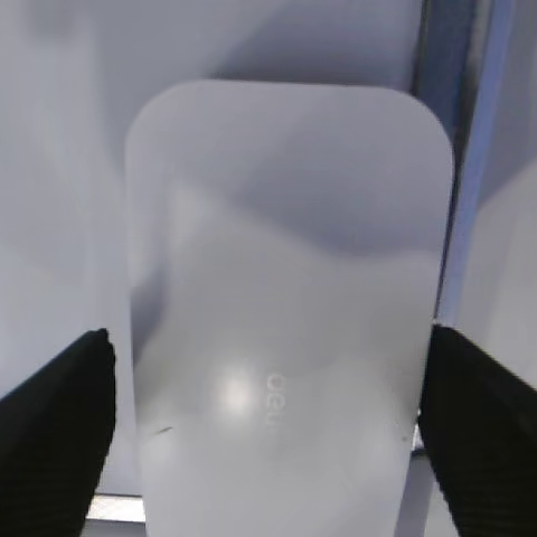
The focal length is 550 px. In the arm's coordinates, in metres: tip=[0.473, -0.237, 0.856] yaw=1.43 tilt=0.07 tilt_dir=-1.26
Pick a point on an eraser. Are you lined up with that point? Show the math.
Eraser: pixel (284, 303)
Going straight down, the gripper lands at: (264, 363)
Offset right in the picture ≈ 0.005 m
Offset up in the picture ≈ 0.017 m
Picture right, in the arm's axes = (cos(yaw), sin(yaw)) = (cos(1.43), sin(1.43)) = (0.140, 0.990)
Picture up, in the arm's axes = (-sin(yaw), cos(yaw)) = (-0.990, 0.140)
Move = offset right × picture right + offset up × picture up = 0.005 × (0.140, 0.990) + 0.017 × (-0.990, 0.140) = (-0.016, 0.007) m
Target = tip + move = (0.473, -0.237) + (-0.016, 0.007) = (0.457, -0.230) m
Length of the move = √((-0.016)² + 0.007²) = 0.017 m
Lined up (within 0.02 m)? 0.017 < 0.02, so yes
